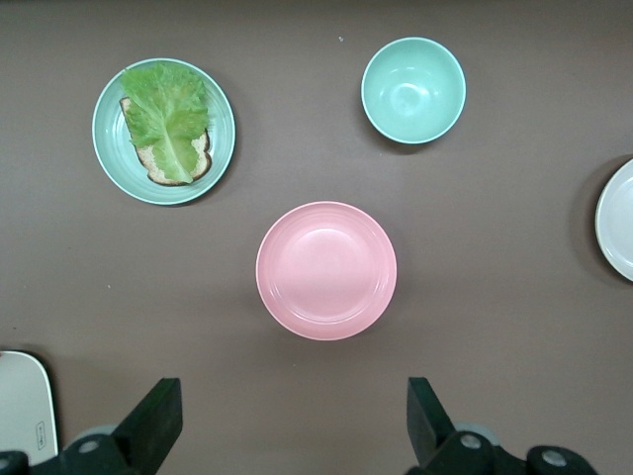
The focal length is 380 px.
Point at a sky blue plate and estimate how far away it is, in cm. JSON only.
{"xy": [117, 157], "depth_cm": 54.0}
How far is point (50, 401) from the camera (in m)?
0.575
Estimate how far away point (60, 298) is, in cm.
57.3
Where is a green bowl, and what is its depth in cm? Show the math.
Pixel: (413, 83)
Edge pixels: (361, 90), (465, 90)
Span in the image = 465 - 361 = 104 px
Real span ≈ 13.5 cm
Depth = focal length × real span / span in the image = 380 × 13.5 / 104 = 49.3 cm
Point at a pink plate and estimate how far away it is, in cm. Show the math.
Pixel: (326, 257)
Edge pixels: (256, 271), (396, 271)
Span in the image = 396 - 256 = 140 px
Real span ≈ 19.6 cm
Depth = focal length × real span / span in the image = 380 × 19.6 / 140 = 53.2 cm
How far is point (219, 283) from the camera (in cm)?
56.8
